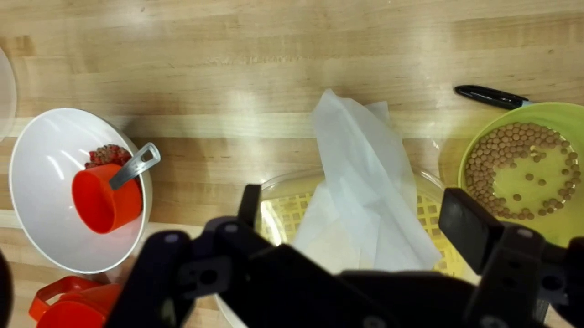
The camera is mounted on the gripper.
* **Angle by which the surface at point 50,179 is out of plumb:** 35 degrees
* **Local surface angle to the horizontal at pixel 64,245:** 56 degrees
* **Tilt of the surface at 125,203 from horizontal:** 80 degrees
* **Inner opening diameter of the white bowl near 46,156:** 165mm
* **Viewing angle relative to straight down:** 17 degrees
